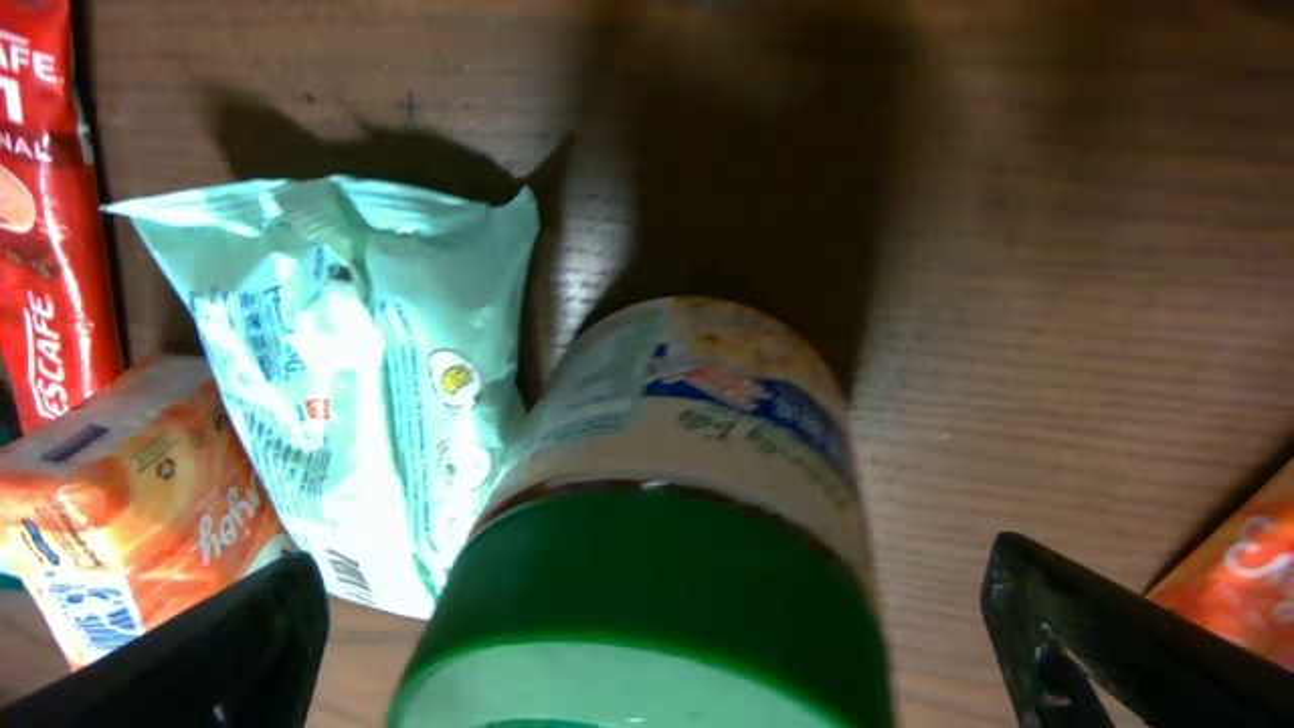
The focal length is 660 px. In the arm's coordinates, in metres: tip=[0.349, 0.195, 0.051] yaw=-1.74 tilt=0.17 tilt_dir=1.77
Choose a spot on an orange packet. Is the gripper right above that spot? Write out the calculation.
Orange packet: pixel (142, 524)
Spot straight below the gripper: (685, 388)
Offset right in the picture ≈ -0.111 m
Offset up in the picture ≈ -0.021 m
Picture right, in the arm's axes = (cos(yaw), sin(yaw)) = (cos(-1.74), sin(-1.74)) = (-0.168, -0.986)
Picture up, in the arm's axes = (-sin(yaw), cos(yaw)) = (0.986, -0.168)
Move = offset right × picture right + offset up × picture up = -0.111 × (-0.168, -0.986) + (-0.021) × (0.986, -0.168) = (-0.002, 0.113) m
New position = tip + move = (0.349, 0.195) + (-0.002, 0.113) = (0.347, 0.308) m
Length of the move = √((-0.002)² + 0.113²) = 0.113 m
Lined up (within 0.02 m)? 0.113 ≥ 0.02, so no
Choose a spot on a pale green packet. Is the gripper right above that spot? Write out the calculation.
Pale green packet: pixel (348, 276)
Spot straight below the gripper: (685, 388)
Offset right in the picture ≈ -0.063 m
Offset up in the picture ≈ 0.031 m
Picture right, in the arm's axes = (cos(yaw), sin(yaw)) = (cos(-1.74), sin(-1.74)) = (-0.168, -0.986)
Picture up, in the arm's axes = (-sin(yaw), cos(yaw)) = (0.986, -0.168)
Move = offset right × picture right + offset up × picture up = -0.063 × (-0.168, -0.986) + 0.031 × (0.986, -0.168) = (0.041, 0.057) m
New position = tip + move = (0.349, 0.195) + (0.041, 0.057) = (0.390, 0.252) m
Length of the move = √(0.041² + 0.057²) = 0.070 m
Lined up (within 0.02 m)? 0.070 ≥ 0.02, so no
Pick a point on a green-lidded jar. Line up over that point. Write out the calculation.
Green-lidded jar: pixel (658, 603)
Spot straight below the gripper: (685, 388)
Offset right in the picture ≈ 0.005 m, ignoring height (the point only appears left of the landing spot because of the viewpoint)
Offset up in the picture ≈ 0.019 m, ignoring height (the point only appears below the landing spot because of the viewpoint)
Picture right, in the arm's axes = (cos(yaw), sin(yaw)) = (cos(-1.74), sin(-1.74)) = (-0.168, -0.986)
Picture up, in the arm's axes = (-sin(yaw), cos(yaw)) = (0.986, -0.168)
Move = offset right × picture right + offset up × picture up = 0.005 × (-0.168, -0.986) + 0.019 × (0.986, -0.168) = (0.018, -0.008) m
New position = tip + move = (0.349, 0.195) + (0.018, -0.008) = (0.367, 0.187) m
Length of the move = √(0.018² + (-0.008)²) = 0.01970 m
Lined up already (within 0.02 m)? 0.01970 < 0.02, so yes
